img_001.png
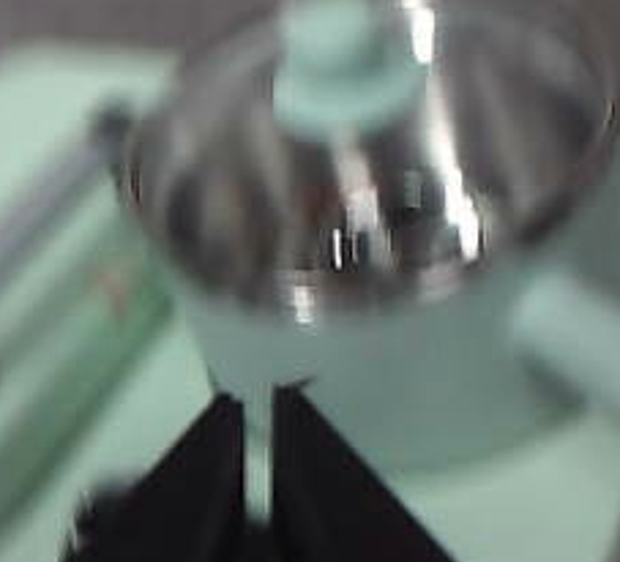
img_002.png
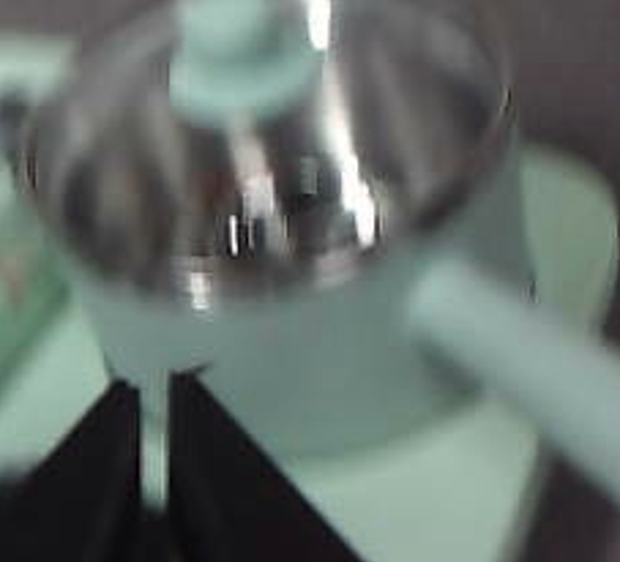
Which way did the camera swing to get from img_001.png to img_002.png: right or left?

Right.

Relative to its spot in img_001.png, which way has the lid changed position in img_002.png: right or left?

Left.

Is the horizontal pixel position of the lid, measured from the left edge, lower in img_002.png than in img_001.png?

Yes.

